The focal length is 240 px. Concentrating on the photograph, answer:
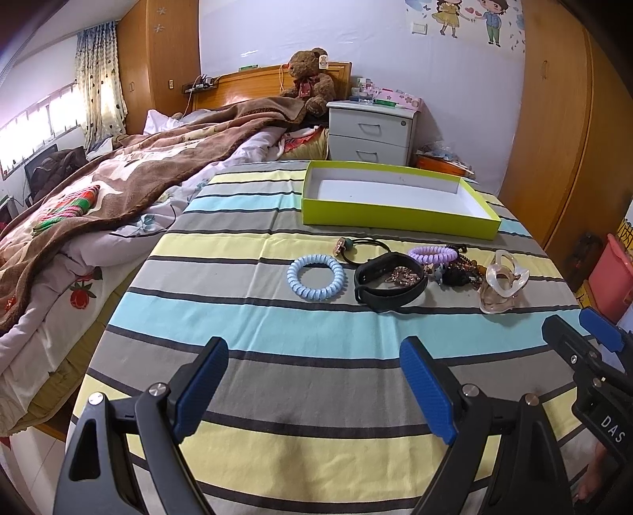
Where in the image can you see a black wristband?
(390, 283)

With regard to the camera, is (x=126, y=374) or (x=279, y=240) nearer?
(x=126, y=374)

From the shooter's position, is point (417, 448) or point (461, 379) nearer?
point (417, 448)

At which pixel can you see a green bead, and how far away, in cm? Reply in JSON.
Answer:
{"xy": [348, 243], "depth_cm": 24.9}

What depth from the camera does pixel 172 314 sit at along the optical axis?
191 mm

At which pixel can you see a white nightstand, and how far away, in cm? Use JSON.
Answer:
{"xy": [370, 133], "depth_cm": 94.8}

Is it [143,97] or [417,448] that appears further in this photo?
[143,97]

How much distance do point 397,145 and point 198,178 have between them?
0.838 meters

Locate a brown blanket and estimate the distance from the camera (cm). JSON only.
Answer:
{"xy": [119, 186], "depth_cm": 60.4}

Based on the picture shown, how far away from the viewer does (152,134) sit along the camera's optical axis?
1.346 meters

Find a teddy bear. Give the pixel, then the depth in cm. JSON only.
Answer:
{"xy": [309, 79], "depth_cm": 100.1}

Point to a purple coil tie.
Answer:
(432, 254)

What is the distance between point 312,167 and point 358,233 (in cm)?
17.2

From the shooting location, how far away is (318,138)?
103.8 centimetres

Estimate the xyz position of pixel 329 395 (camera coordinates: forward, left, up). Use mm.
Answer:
(146, -11, -81)

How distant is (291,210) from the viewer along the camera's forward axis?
12.20 inches

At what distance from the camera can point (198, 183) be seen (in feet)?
1.805

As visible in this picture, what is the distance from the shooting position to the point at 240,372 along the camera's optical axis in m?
0.156

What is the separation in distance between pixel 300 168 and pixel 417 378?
419 millimetres

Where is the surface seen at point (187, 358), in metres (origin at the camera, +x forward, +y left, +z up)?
(0.162, 0.097, -0.066)

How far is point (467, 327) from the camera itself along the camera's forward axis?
0.594 ft

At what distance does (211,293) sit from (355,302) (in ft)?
0.430

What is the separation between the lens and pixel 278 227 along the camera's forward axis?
28.3cm
